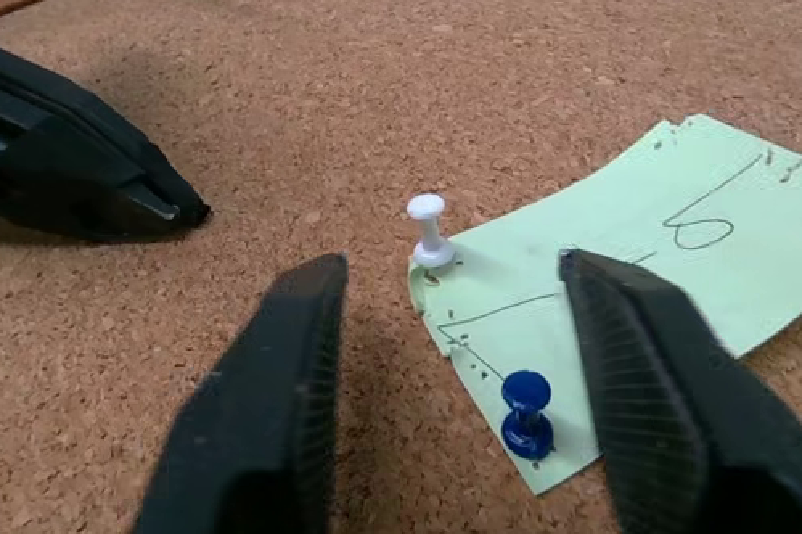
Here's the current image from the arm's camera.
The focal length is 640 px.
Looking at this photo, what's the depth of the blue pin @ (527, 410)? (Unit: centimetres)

8.8

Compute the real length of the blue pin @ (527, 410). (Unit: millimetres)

14

